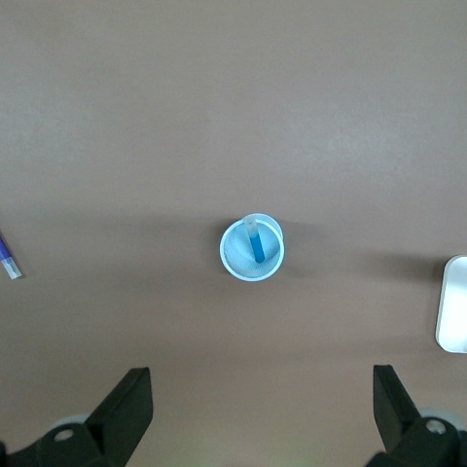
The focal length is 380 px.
1. Along the gripper's pointing direction, would the marker located at (257, 246) lie beyond a 30 cm advance? Return a boolean.
true
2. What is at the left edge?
It is a blue and white pen or marker, partly out of view.
3. Does reaching the marker located at (257, 246) mean moving the hand left or right?
left
4. Suppose you drive the end effector forward by 55 cm. Would you still come up short of the cup located at (234, 255)? Return a boolean.
false
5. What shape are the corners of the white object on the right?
Rounded.
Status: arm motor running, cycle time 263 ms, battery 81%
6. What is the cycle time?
263 ms
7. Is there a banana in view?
No, there isn't.
